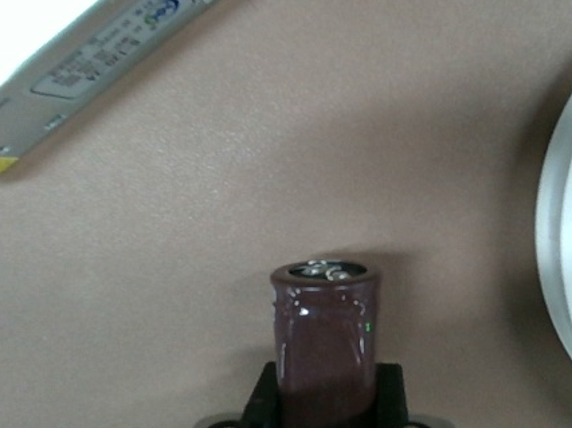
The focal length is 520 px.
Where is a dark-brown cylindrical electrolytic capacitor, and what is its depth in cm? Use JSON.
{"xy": [325, 303], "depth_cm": 12.8}
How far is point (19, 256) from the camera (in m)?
0.170
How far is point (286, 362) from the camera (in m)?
0.132
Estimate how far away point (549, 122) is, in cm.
15.8
